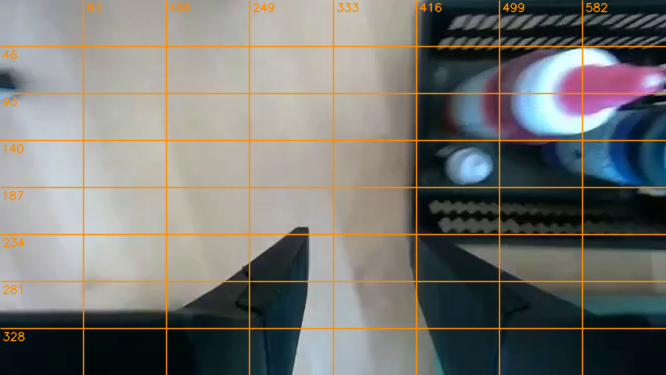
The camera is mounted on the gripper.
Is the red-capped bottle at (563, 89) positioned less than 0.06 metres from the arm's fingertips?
no
